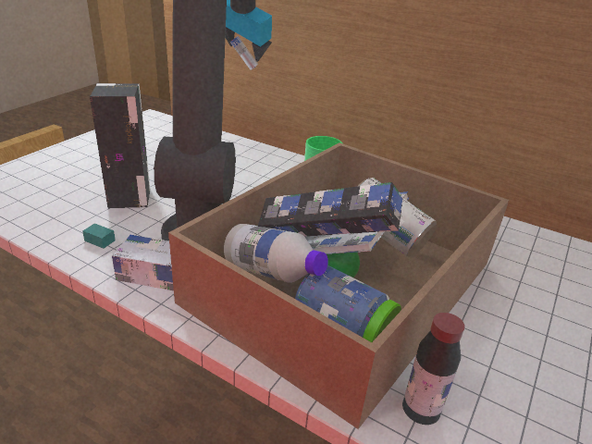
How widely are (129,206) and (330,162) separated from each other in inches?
14.83

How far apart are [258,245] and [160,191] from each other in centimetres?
18.2

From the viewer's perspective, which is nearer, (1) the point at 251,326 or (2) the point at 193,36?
(1) the point at 251,326

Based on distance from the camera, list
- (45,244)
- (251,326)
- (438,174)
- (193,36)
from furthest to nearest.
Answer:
1. (438,174)
2. (45,244)
3. (193,36)
4. (251,326)

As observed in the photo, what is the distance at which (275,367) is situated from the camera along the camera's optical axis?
1.936ft

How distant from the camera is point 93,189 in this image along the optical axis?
935 mm

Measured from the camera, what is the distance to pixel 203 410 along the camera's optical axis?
155.1cm

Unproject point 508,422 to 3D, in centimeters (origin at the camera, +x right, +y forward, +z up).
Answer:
(23.6, 56.3, -22.3)

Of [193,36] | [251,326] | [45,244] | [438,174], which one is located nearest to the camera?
[251,326]

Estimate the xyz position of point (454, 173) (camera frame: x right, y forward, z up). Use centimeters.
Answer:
(33.4, 106.1, 10.3)

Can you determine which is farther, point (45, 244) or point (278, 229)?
point (45, 244)

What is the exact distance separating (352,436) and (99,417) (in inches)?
48.73

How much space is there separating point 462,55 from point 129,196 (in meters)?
0.68

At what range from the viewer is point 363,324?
57.8cm

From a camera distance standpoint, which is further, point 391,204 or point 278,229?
point 278,229

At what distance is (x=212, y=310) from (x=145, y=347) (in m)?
1.25

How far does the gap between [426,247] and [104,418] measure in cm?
119.4

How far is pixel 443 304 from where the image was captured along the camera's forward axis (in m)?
0.65

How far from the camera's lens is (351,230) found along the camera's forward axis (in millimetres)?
629

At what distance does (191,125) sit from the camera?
2.218ft

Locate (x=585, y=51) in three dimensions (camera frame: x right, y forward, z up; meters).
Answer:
(0.484, 0.853, 0.285)

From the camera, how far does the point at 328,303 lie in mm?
600

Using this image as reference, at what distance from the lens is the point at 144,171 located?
86.9cm
